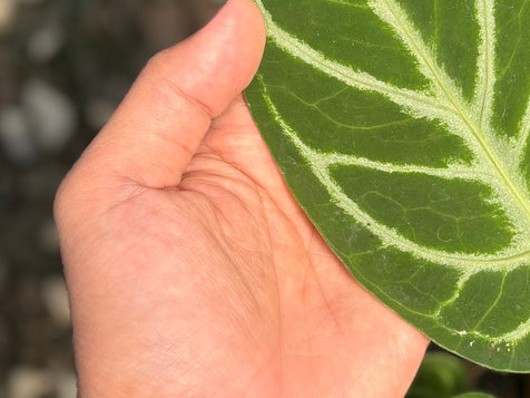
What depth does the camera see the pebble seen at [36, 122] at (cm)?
58.1 cm

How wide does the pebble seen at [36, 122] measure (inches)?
1.0 in

